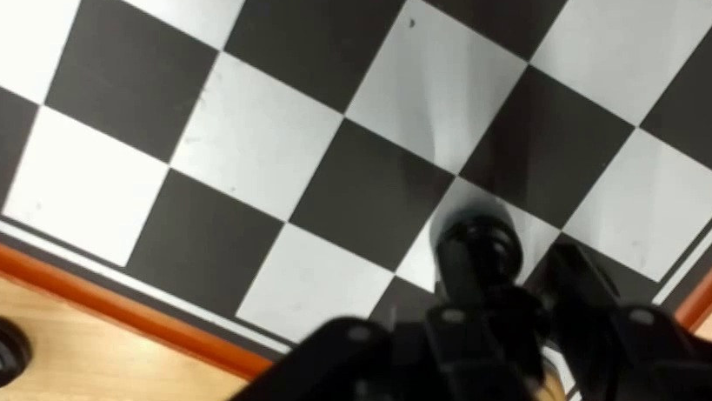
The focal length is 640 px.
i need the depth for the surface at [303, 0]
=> Looking through the camera, the surface at [303, 0] is about 18.2 cm away.
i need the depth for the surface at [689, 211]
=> Looking through the camera, the surface at [689, 211] is about 19.7 cm away.
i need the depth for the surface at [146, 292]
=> Looking through the camera, the surface at [146, 292] is about 22.1 cm away.
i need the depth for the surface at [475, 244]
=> Looking through the camera, the surface at [475, 244] is about 18.9 cm away.
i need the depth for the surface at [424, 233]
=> Looking through the camera, the surface at [424, 233] is about 20.5 cm away.
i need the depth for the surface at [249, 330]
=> Looking through the camera, the surface at [249, 330] is about 22.4 cm away.
